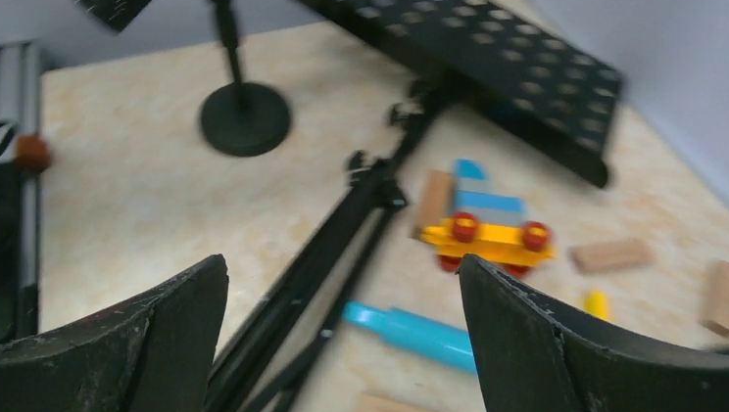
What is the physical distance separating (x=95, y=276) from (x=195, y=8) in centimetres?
39.5

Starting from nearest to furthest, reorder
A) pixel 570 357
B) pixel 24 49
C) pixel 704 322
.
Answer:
pixel 570 357, pixel 704 322, pixel 24 49

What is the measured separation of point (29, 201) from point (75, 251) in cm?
8.2

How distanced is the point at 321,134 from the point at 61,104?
315 millimetres

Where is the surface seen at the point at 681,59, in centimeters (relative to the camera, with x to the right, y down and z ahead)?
(38.7, -17.9, 52.0)

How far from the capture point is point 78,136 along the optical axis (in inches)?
18.53

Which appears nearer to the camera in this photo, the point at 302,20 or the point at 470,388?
the point at 470,388

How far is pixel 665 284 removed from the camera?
0.424 m

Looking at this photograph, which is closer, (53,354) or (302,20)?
(53,354)

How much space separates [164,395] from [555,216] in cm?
44.1

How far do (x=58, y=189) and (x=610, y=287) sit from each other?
1.871 ft

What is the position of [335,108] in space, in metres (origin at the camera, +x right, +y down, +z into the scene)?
(-0.036, -0.121, 0.523)

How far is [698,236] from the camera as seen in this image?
0.458 meters

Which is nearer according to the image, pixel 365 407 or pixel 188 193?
pixel 365 407

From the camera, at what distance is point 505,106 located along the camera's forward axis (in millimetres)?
436

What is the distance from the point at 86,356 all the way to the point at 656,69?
674 mm

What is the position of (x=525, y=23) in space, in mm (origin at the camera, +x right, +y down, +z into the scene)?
(231, -261, 609)

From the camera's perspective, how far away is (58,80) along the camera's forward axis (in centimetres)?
51.5

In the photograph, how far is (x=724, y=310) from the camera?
398 millimetres

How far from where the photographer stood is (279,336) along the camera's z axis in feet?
1.070

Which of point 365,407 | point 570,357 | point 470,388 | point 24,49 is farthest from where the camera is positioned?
point 24,49

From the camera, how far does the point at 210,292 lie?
126 mm

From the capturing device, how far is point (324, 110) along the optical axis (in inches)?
20.42
